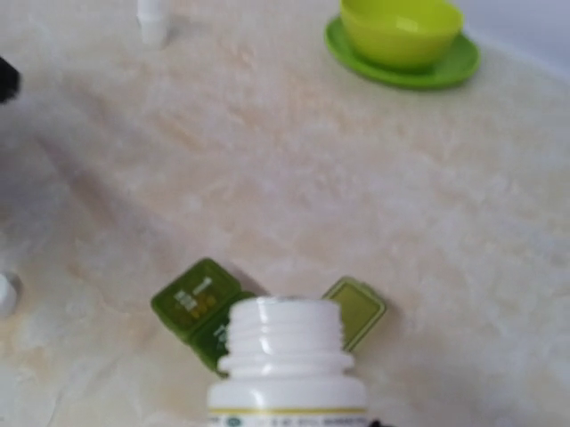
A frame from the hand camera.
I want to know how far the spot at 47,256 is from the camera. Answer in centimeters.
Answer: Around 26.2 cm
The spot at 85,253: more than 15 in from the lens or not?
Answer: No
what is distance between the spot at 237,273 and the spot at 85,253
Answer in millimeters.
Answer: Around 95 mm
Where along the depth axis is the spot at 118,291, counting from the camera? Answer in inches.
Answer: Around 9.8 in
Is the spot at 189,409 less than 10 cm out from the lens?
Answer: No
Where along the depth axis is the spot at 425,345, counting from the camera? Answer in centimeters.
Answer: Around 23.0 cm
